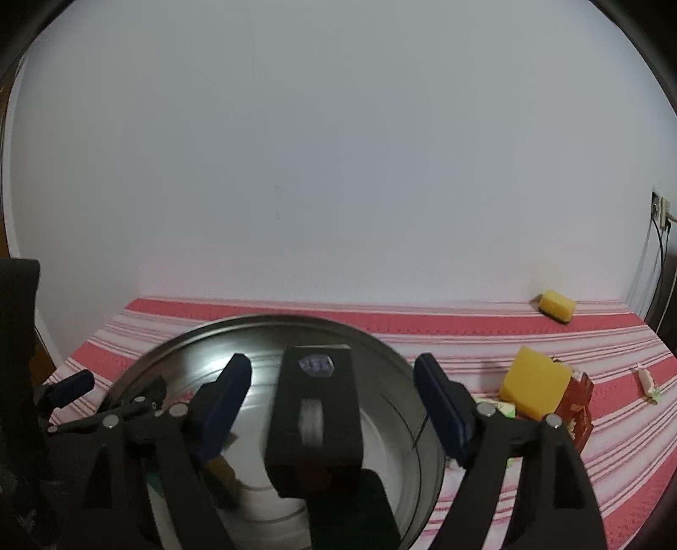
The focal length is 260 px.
So is the spot at (258, 414) further from the camera than 9.3 cm, would you say? True or false?
Answer: True.
Let me check the distance from the spot at (459, 177) to the spot at (392, 81).
Answer: 15.5 cm.
How far is the spot at (287, 157) to the spot at (258, 414)?
Answer: 30.7 cm.
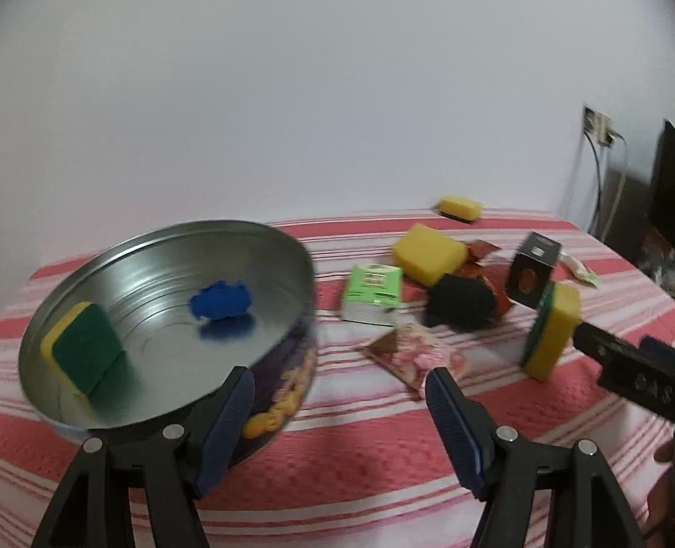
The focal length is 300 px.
So is the spot at (293, 152) further from the camera than 70 cm, would you say? True or false?
Answer: False.
Let me check the distance from the spot at (330, 360) to the spot at (593, 348).
Answer: 18.3 cm.
How far is the spot at (174, 428) to the spot at (293, 152)?
Answer: 40.2 cm.
